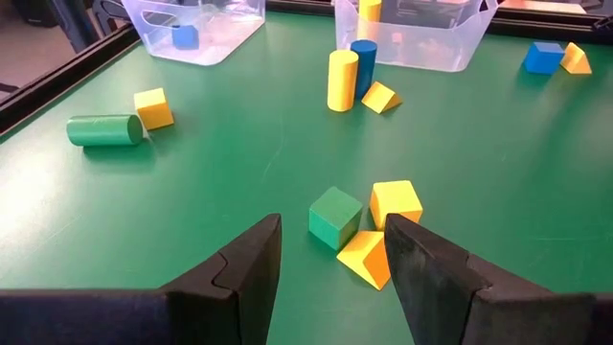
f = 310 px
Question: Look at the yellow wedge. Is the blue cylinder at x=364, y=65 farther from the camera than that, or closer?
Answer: farther

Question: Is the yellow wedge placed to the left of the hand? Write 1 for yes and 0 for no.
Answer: 0

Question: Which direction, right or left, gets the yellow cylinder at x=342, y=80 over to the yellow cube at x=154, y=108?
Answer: left

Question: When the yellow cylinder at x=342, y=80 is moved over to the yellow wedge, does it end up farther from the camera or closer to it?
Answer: closer

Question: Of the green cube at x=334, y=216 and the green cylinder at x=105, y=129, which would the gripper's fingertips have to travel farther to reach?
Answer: the green cylinder

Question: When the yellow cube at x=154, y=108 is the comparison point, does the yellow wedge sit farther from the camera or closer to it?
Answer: closer

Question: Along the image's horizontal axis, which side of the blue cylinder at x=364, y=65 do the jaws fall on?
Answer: left

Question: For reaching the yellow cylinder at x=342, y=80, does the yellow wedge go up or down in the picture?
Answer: up

